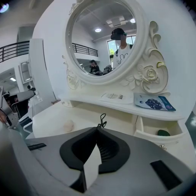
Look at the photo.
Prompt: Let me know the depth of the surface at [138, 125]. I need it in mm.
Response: 154 millimeters.

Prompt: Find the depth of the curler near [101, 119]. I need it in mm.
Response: 254 millimeters.

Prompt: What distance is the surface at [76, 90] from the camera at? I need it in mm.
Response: 464 millimeters.

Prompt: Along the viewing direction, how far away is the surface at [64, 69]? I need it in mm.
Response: 433 millimeters.

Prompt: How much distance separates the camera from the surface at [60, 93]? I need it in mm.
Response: 741 millimeters.

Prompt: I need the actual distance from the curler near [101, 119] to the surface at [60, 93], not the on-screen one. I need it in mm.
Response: 753 millimeters.

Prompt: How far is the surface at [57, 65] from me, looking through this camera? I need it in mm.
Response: 491 millimeters.

